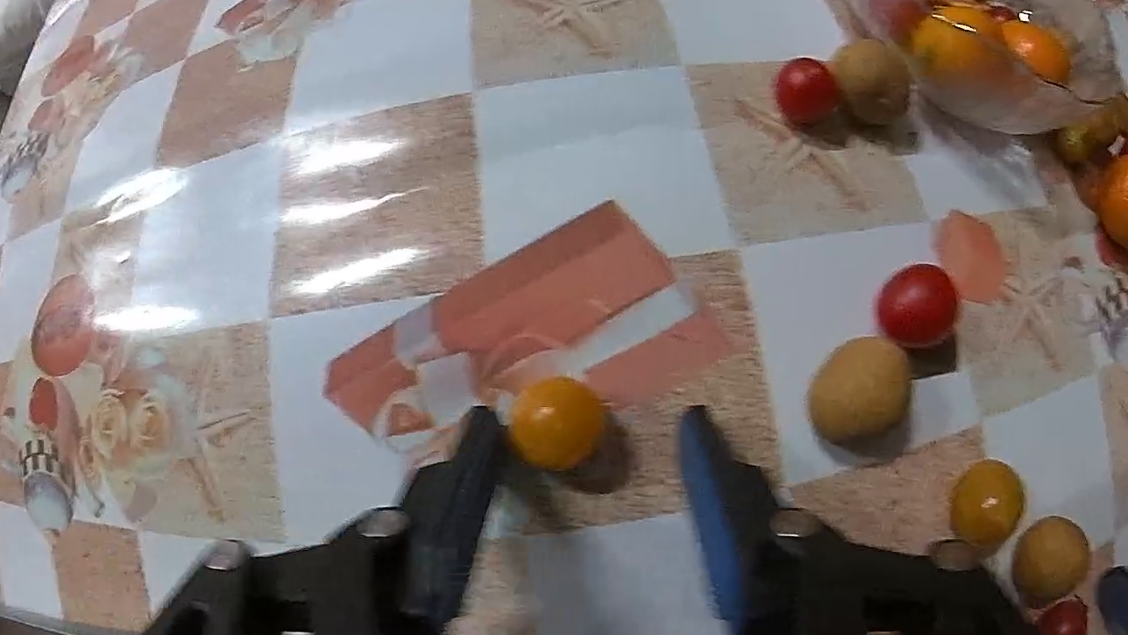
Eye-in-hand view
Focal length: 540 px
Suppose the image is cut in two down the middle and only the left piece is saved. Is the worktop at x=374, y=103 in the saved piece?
yes
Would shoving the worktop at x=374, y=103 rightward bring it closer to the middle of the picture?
yes
